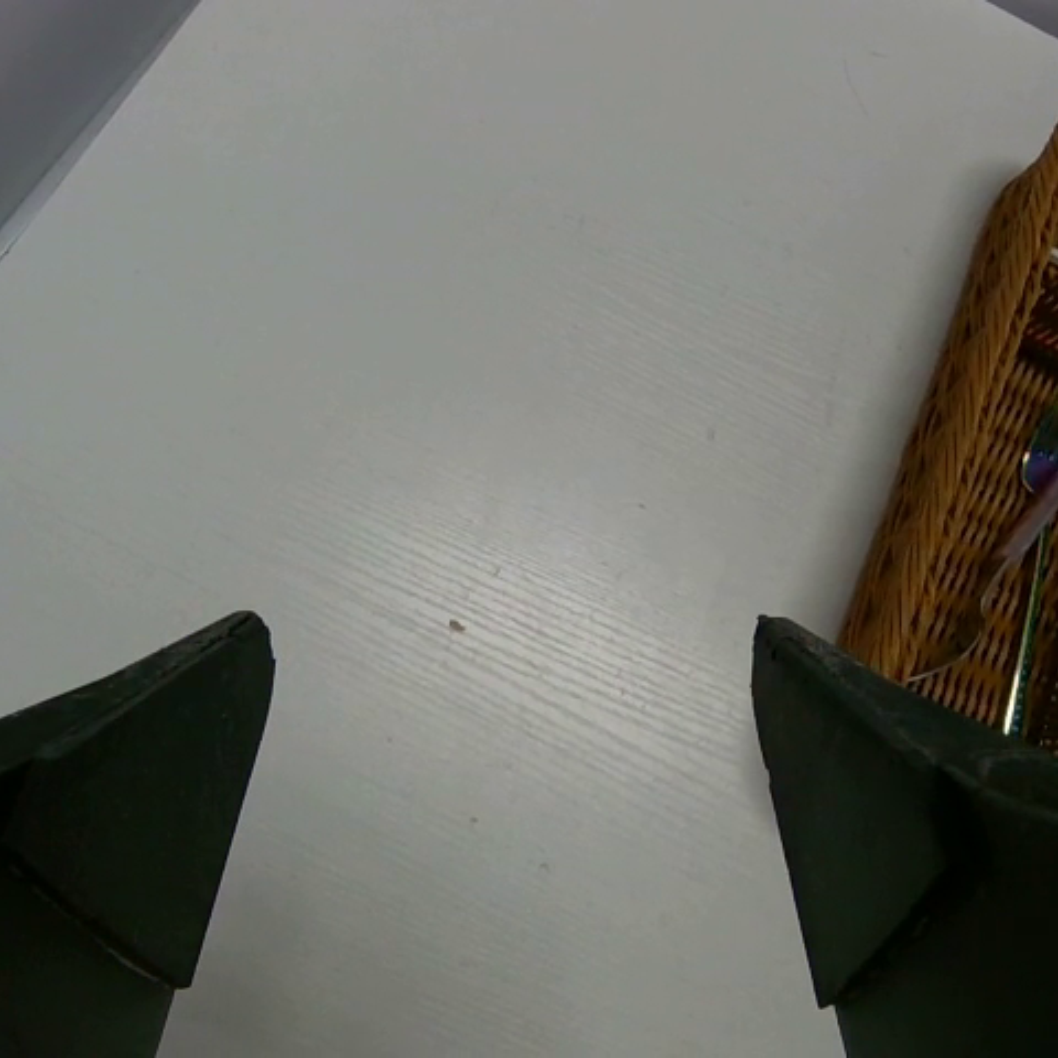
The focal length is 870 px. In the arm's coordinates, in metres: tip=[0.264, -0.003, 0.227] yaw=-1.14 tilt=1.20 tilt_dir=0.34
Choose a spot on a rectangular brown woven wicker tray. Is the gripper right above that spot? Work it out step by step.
Rectangular brown woven wicker tray: at (999, 351)
Going straight down, the gripper lands at: (416, 734)
Gap right in the picture ~ 0.244 m
Gap up in the picture ~ 0.164 m
Picture right, in the arm's axes = (cos(yaw), sin(yaw)) = (cos(-1.14), sin(-1.14)) = (0.418, -0.909)
Picture up, in the arm's axes = (-sin(yaw), cos(yaw)) = (0.909, 0.418)
Move = gap right * picture right + gap up * picture up = 0.244 * (0.418, -0.909) + 0.164 * (0.909, 0.418) = (0.251, -0.153) m
Target = tip + move = (0.264, -0.003) + (0.251, -0.153) = (0.515, -0.156) m
Length of the move = sqrt(0.251**2 + (-0.153)**2) = 0.294 m
Lined up (within 0.02 m)? 0.294 >= 0.02, so no
